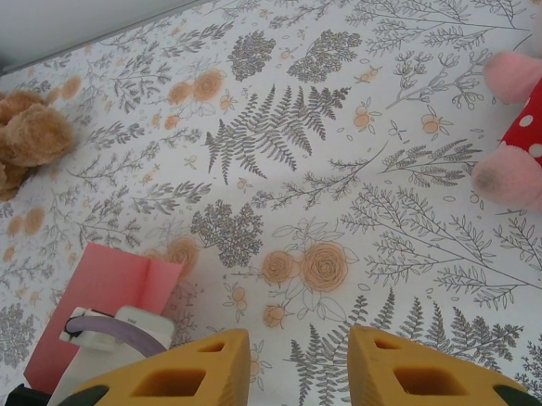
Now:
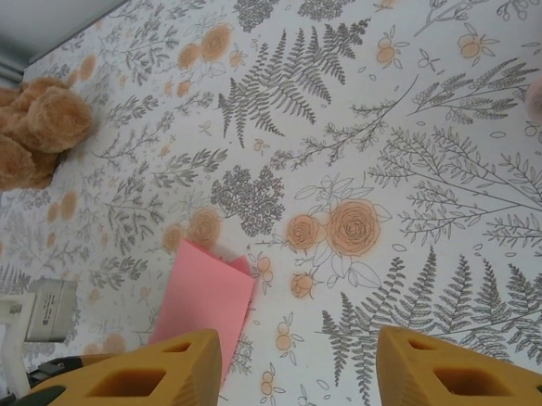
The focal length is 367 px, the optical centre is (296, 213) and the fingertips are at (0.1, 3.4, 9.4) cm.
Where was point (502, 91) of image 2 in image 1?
[454, 164]
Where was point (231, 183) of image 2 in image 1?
[212, 215]
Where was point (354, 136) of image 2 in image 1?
[330, 186]
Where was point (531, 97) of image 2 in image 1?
[475, 176]
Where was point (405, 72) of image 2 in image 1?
[377, 137]
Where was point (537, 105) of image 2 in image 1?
[480, 182]
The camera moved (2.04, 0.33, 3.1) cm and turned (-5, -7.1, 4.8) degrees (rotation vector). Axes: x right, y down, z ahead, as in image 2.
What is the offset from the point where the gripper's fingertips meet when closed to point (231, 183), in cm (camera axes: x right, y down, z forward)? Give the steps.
Match in image 1: (212, 215)
Lens distortion: small
Without the rotation = (212, 215) rotated by (5, 7.1, -4.8) degrees = (258, 188)
Parallax in x = 258 - 231 = 27 px
Pixels from centre = 258 - 296 = -38 px
Depth = (focal length × move right - pixels from centre × move ahead) / parallax = (367 × 2.04 - (-38) × 3.1) / 27 = (748.68 - (-117.8)) / 27 = 866.48 / 27 = 32.1 cm
Right of the camera = (x - centre x) × depth / focal length = (231 - 296) × 32.1 / 367 = -5.7 cm
Down from the camera = (y - centre y) × depth / focal length = (183 - 213) × 32.1 / 367 = -2.6 cm
Offset = (right, down, depth) - fingertips = (-5.7, -2.6, 32.1) - (0.1, 3.4, 9.4) = (-5.8, -6.0, 22.7) cm
Between the fingers? no
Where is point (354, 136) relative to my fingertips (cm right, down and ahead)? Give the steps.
Match in image 1: (330, 186)
Lens distortion: small
Without the rotation = (330, 186) rotated by (5, 7.1, -4.8) degrees = (373, 148)
Parallax in x = 373 - 354 = 19 px
Pixels from centre = 373 - 296 = 77 px
Depth = (focal length × move right - pixels from centre × move ahead) / parallax = (367 × 2.04 - 77 × 3.1) / 19 = (748.68 - 238.7) / 19 = 509.98 / 19 = 26.8 cm
Right of the camera = (x - centre x) × depth / focal length = (354 - 296) × 26.8 / 367 = 4.2 cm
Down from the camera = (y - centre y) × depth / focal length = (136 - 213) × 26.8 / 367 = -5.6 cm
Offset = (right, down, depth) - fingertips = (4.2, -5.6, 26.8) - (0.1, 3.4, 9.4) = (4.1, -9.0, 17.4) cm
Between the fingers? no
